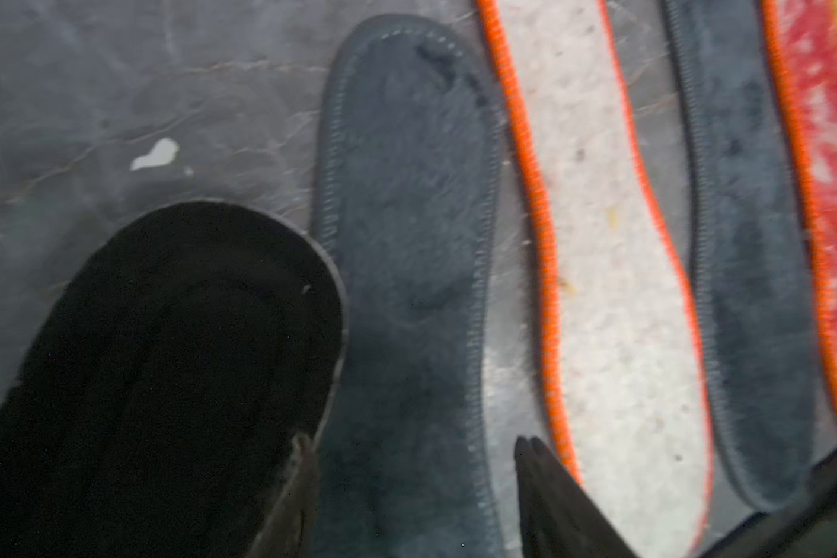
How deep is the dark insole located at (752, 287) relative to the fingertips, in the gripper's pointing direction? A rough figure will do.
0.09 m.
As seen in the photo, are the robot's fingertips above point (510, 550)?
Yes.
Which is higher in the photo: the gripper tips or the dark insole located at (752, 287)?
The dark insole located at (752, 287).
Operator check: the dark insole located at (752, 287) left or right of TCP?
Right.
